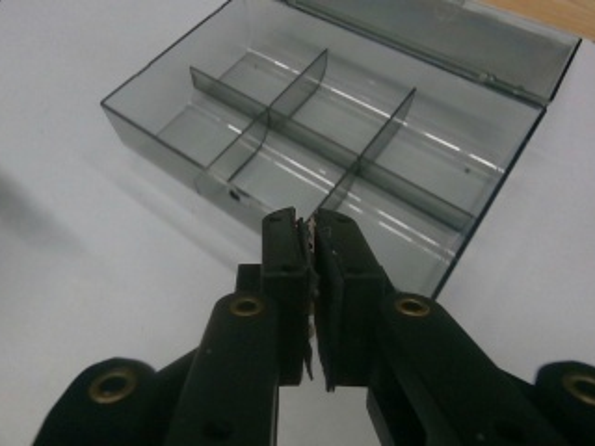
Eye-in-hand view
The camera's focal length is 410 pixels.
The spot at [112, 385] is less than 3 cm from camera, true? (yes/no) No
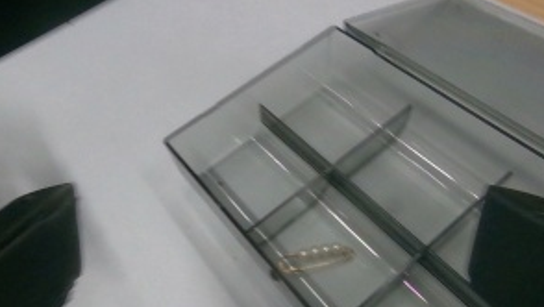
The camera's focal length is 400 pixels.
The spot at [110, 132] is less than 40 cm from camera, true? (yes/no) Yes
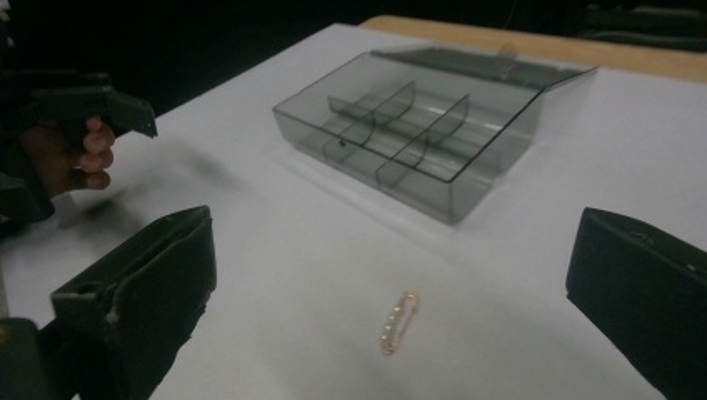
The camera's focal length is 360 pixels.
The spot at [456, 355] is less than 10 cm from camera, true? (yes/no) No
